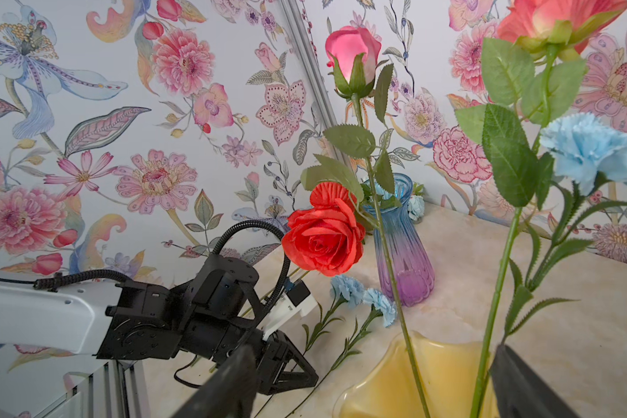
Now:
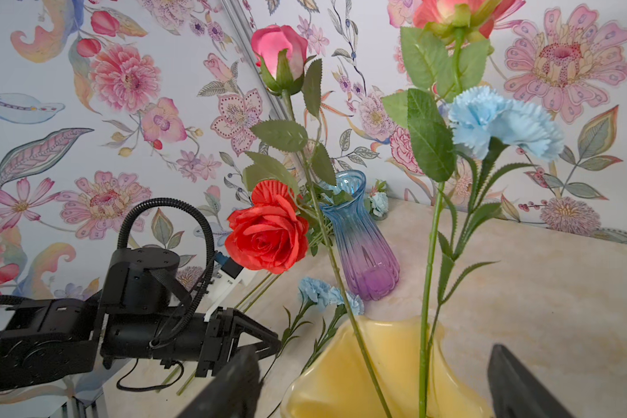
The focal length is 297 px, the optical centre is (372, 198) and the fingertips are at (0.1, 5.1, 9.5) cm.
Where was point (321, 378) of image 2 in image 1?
[373, 392]
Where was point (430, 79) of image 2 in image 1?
[513, 95]
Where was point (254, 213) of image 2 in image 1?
[315, 216]
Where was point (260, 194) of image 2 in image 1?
[318, 195]
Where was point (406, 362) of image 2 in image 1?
[459, 387]
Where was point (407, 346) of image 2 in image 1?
[463, 371]
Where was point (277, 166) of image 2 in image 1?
[342, 171]
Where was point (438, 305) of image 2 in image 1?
[504, 335]
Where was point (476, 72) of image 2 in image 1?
[568, 93]
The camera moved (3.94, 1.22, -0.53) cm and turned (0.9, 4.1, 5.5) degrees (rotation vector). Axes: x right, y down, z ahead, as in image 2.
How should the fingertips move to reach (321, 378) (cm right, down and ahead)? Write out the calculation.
Match in image 1: (373, 392)
Lens distortion: small
With the camera's turn undone = (373, 392) rotated by (-0.9, -4.1, -5.5) degrees = (371, 399)
Shift in x = 371 − 321 = 50 px
Pixels from centre = 371 − 372 = -1 px
Depth = (focal length × move right − pixels from centre × move ahead) ÷ shift = (297 × 3.94 − (-1) × (-0.53)) ÷ 50 = (1170.18 − 0.53) ÷ 50 = 1169.65 ÷ 50 = 23.4 cm
Right of the camera ≈ -4.0 cm
Down from the camera ≈ 13.3 cm
Offset = (right, down, depth) − fingertips = (-4.0, 13.3, 23.4) − (0.1, 5.1, 9.5) = (-4.1, 8.2, 13.9) cm
Between the fingers? no
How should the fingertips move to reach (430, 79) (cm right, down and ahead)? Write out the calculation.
Match in image 1: (513, 95)
Lens distortion: small
With the camera's turn undone = (513, 95) rotated by (-0.9, -4.1, -5.5) degrees = (477, 92)
Shift in x = 477 − 430 = 47 px
Pixels from centre = 477 − 372 = 105 px
Depth = (focal length × move right − pixels from centre × move ahead) ÷ shift = (297 × 3.94 − 105 × (-0.53)) ÷ 47 = (1170.18 − (-55.65)) ÷ 47 = 1225.83 ÷ 47 = 26.1 cm
Right of the camera ≈ 5.1 cm
Down from the camera ≈ -9.8 cm
Offset = (right, down, depth) − fingertips = (5.1, -9.8, 26.1) − (0.1, 5.1, 9.5) = (5.0, -14.9, 16.6) cm
Between the fingers? no
